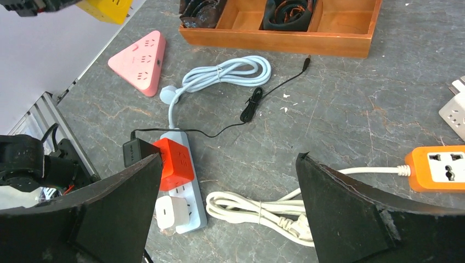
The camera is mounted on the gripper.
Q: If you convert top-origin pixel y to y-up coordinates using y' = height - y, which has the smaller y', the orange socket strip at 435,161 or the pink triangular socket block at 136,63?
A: the orange socket strip
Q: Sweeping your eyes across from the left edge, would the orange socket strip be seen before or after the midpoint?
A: after
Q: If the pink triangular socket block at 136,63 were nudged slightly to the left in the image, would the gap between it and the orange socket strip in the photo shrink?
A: no
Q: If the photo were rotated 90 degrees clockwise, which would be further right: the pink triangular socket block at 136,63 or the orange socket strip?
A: the pink triangular socket block
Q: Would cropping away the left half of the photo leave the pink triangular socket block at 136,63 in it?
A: no
